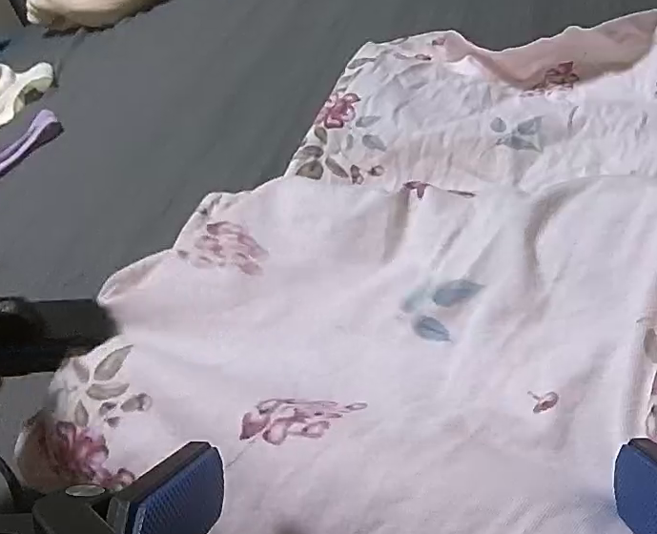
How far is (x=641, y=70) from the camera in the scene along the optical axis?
1.040 ft

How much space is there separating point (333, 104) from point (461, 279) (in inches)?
6.68

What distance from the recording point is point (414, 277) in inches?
8.79

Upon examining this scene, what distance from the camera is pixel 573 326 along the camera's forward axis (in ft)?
0.58

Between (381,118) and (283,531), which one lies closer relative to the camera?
(283,531)

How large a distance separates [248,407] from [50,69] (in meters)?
0.74

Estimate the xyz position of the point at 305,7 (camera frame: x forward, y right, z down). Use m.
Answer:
(0.603, -0.025, -0.231)

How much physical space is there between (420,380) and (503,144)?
152mm

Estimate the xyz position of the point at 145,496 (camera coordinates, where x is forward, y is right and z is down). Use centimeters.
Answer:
(9.8, -2.7, 3.3)

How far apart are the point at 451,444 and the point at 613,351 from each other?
4.6cm

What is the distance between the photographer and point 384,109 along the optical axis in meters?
0.33

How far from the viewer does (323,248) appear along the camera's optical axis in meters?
0.25

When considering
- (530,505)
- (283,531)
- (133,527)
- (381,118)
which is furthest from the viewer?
(381,118)

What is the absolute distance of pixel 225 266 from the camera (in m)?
0.26

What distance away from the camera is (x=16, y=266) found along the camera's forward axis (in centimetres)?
44.7

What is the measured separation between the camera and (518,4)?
1.477 ft

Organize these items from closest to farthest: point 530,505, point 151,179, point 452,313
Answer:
point 530,505 → point 452,313 → point 151,179

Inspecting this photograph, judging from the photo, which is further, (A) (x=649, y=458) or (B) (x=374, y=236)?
(B) (x=374, y=236)

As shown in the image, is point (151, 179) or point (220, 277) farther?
point (151, 179)

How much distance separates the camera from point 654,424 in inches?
5.41

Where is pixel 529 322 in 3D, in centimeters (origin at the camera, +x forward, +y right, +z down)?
(18.6, 5.4, 1.5)

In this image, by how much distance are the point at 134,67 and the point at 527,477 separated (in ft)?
2.05
